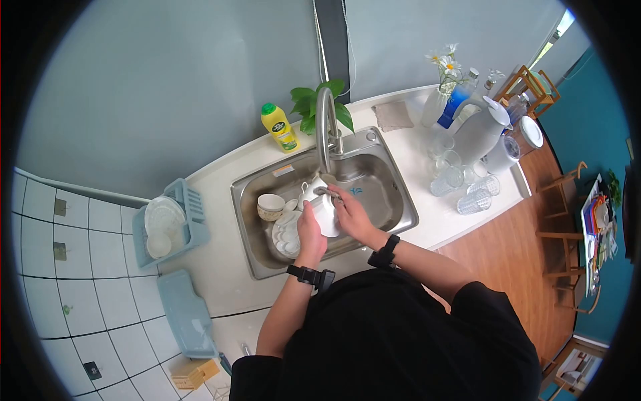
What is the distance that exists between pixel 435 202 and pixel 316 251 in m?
0.459

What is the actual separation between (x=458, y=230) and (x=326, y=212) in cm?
47.4

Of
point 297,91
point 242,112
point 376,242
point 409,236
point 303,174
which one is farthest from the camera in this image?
point 303,174

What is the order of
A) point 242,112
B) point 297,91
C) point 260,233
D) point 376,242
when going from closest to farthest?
point 376,242
point 297,91
point 242,112
point 260,233

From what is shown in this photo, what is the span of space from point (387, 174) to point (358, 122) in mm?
228

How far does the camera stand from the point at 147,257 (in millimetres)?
647

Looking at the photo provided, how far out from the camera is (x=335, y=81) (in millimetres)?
563

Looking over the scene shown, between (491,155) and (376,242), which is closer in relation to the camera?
(376,242)

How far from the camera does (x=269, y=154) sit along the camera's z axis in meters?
0.725

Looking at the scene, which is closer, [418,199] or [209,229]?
[418,199]

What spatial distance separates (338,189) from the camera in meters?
0.493

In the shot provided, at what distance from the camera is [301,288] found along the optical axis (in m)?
0.425

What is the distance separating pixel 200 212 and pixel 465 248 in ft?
5.550

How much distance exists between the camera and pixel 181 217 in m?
0.662

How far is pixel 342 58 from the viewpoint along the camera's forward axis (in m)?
0.549

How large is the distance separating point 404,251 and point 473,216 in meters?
0.425

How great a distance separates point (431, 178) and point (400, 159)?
0.431ft

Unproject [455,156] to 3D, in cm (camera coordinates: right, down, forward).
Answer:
(42.9, -18.4, 56.3)

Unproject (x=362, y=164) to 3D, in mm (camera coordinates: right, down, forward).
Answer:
(148, -192, 811)

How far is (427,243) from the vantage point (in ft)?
1.992

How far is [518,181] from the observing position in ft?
1.856

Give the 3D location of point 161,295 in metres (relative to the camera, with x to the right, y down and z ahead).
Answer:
(-0.733, 0.374, 0.639)
